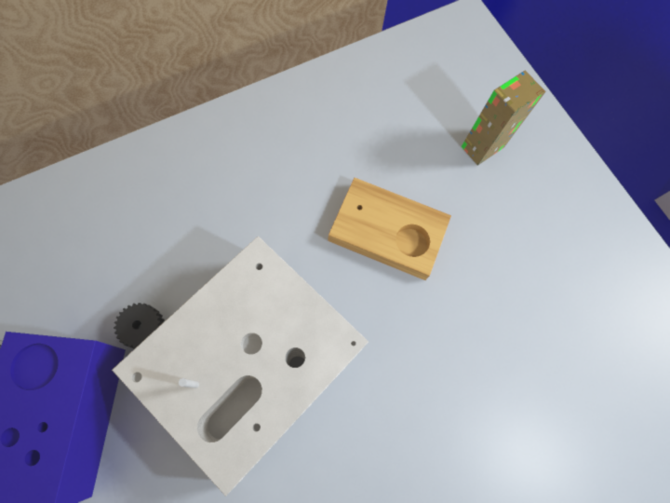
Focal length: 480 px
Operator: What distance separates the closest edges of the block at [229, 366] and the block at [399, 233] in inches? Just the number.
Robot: 2.5
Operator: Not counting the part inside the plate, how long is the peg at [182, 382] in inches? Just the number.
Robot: 1.7
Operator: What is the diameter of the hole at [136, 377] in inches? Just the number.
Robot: 0.3
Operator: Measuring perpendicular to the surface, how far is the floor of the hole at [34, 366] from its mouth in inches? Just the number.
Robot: 0.2
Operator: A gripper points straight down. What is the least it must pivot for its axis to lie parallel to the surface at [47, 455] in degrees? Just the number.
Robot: 90
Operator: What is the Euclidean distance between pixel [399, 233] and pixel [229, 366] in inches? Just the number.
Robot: 9.3
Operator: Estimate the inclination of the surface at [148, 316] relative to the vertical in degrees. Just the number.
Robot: 89
